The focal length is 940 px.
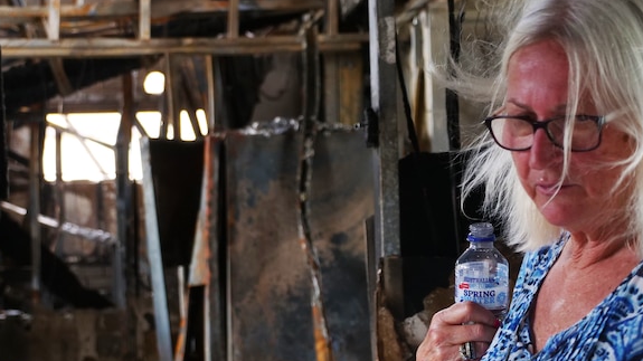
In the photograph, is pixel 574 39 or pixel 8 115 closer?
pixel 574 39

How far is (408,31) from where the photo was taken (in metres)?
6.24

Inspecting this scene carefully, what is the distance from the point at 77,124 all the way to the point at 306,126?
25.3ft

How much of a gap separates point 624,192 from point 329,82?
561 centimetres

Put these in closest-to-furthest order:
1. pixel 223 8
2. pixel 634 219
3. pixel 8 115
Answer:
pixel 634 219 → pixel 223 8 → pixel 8 115

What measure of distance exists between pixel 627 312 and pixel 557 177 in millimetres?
231

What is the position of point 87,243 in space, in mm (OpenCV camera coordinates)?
(-3016, 808, 12095)

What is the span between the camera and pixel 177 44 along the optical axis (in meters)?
6.81

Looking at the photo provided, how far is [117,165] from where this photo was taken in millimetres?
9027

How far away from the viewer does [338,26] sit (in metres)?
7.10

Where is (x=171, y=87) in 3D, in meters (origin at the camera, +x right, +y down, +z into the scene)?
(-1.13, -0.70, 7.04)

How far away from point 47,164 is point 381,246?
995 cm

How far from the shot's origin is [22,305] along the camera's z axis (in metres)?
9.40

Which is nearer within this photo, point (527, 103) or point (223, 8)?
point (527, 103)

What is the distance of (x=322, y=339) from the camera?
15.3 ft

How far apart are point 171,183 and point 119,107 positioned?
6.80 meters

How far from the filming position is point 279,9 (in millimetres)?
7177

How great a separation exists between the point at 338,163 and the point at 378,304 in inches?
83.7

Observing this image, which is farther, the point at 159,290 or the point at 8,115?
the point at 8,115

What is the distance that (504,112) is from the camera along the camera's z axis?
5.03ft

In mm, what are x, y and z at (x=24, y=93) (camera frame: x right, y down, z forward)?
(-2447, -718, 7706)

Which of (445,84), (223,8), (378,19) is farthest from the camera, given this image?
(223,8)

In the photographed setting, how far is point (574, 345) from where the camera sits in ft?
4.61
